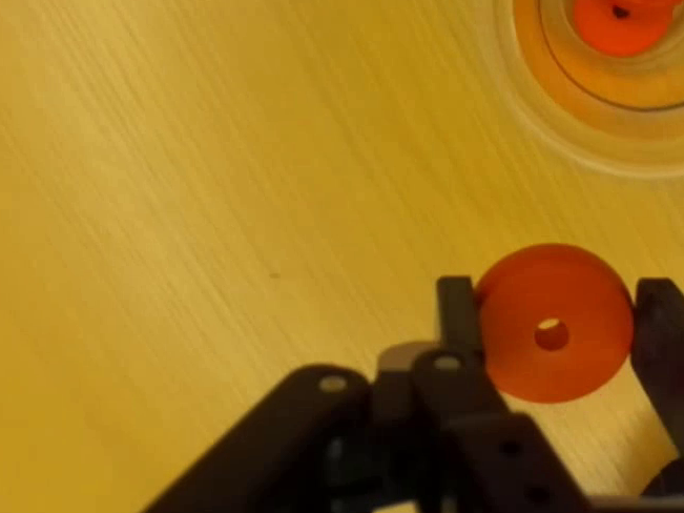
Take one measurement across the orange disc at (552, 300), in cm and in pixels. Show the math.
True size ≈ 3.6 cm
Endpoints: (545, 245), (567, 399)
Size in pixels = √((567 - 545)² + (399 - 245)²) = 156 px
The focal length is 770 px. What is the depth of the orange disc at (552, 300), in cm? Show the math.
Depth = focal length × true size / size in pixels = 770 × 3.6 / 156 = 17.8 cm
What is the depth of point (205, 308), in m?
0.38
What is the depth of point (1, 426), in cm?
43.1
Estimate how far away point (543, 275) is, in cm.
16.3
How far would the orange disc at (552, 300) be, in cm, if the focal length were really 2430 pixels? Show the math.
Depth = focal length × true size / size in pixels = 2430 × 3.6 / 156 = 56.1 cm
